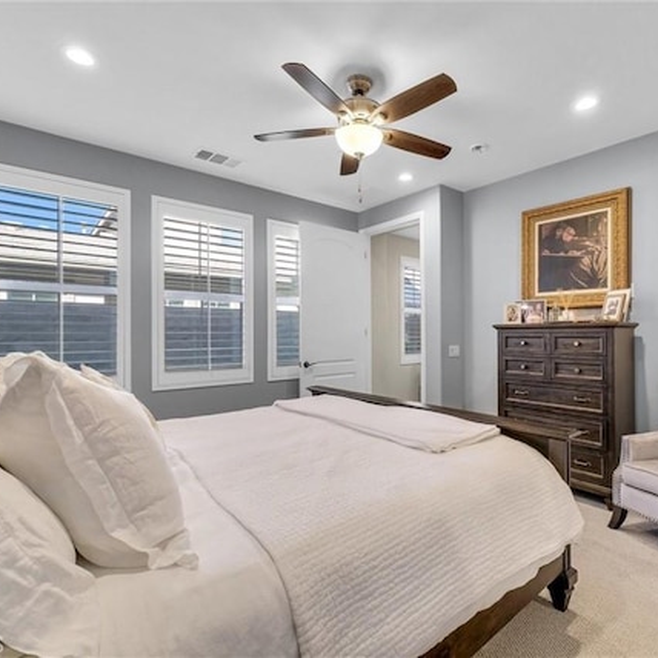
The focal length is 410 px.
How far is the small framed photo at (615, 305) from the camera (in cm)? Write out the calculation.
Edge pixels: (618, 289), (618, 322)
Actual size ≈ 25.3 cm
Size in pixels = 322 − 289 = 33 px
Depth = focal length × actual size / size in pixels = 410 × 25.3 / 33 = 314.3 cm
